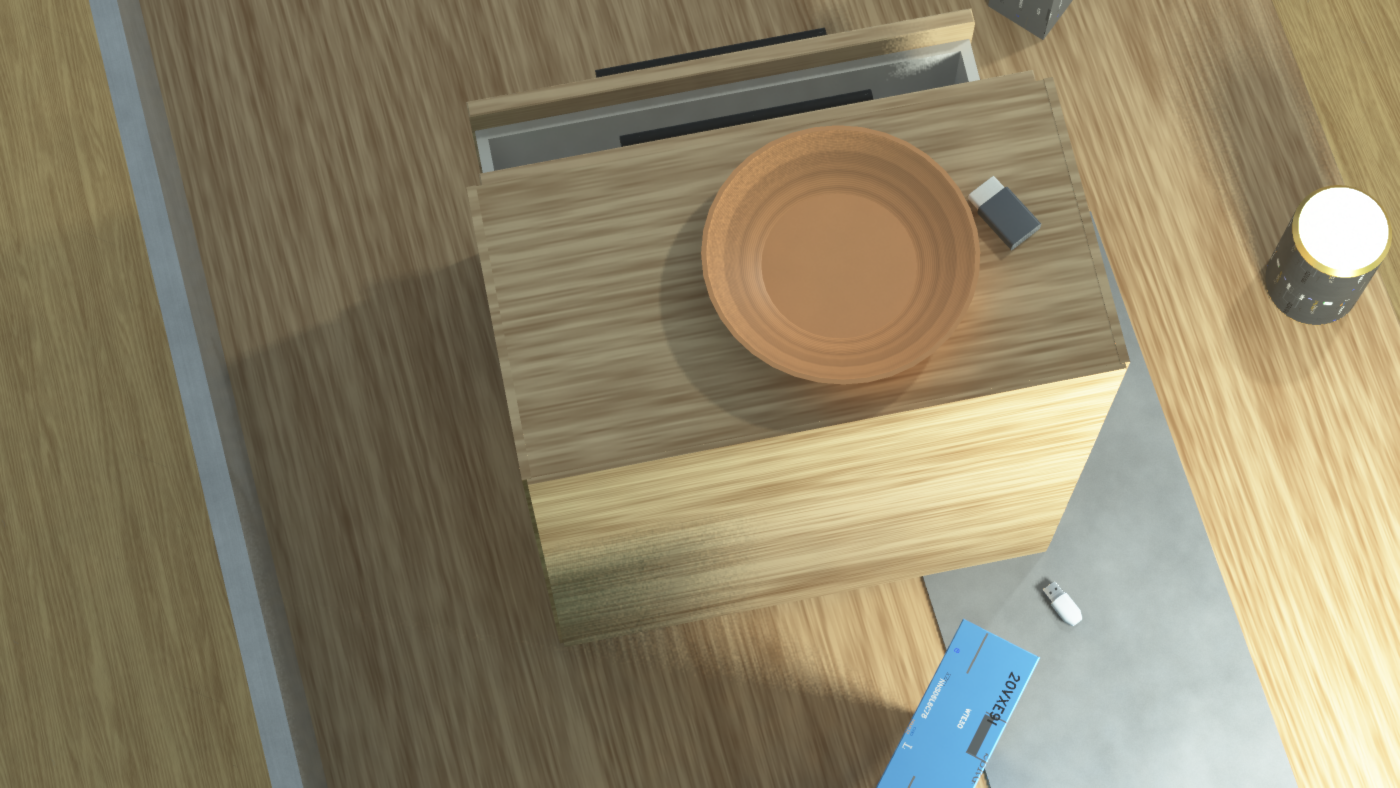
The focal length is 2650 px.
Does the gap between the lens and the can at (x=1328, y=254) exceed 3.2 ft?
Yes

Going by depth from the camera, is the plug at (x=1062, y=604) the nearer one relative to the plate at (x=840, y=254)?
No

What distance is the spot at (x=836, y=73) from the camera at?
6.1 ft

So how far away from us is the spot at (x=145, y=602) in this picture?
9.0 ft

What's the distance to the spot at (x=590, y=591) from the camera position?
6.0 ft

Give the 3D distance separating the plate at (x=840, y=254) and the plug at (x=1062, y=604).
1.5 ft

I want to know how far the spot at (x=461, y=576) is from the camera.
6.5 ft

i need the depth for the spot at (x=1330, y=250)
6.4 ft

